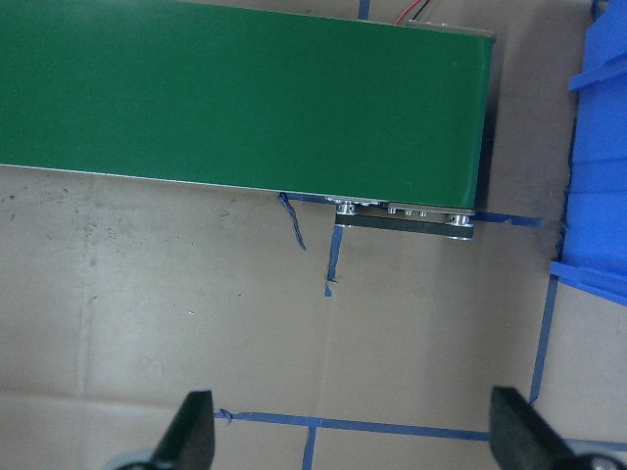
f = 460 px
How far do I shift left or right to line up with the blue bin at pixel 593,264?
Answer:
Should be 9.7 in right.
How far forward is the blue bin at pixel 593,264, measured from the fingertips along where the gripper points?
Answer:
10.5 in in the pointing direction.
